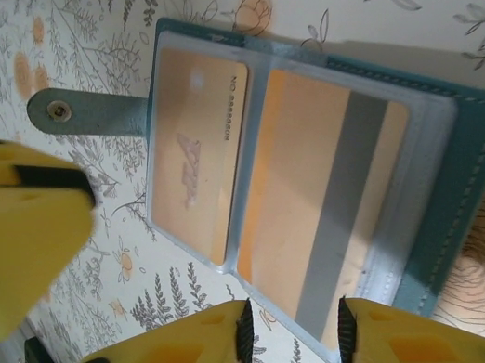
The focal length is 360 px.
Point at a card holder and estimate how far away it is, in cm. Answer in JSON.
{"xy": [321, 177], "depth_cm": 11.7}
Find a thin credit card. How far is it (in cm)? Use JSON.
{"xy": [201, 88], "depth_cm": 14.8}
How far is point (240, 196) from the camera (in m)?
0.15
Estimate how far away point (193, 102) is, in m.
0.15
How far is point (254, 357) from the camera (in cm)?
17.3
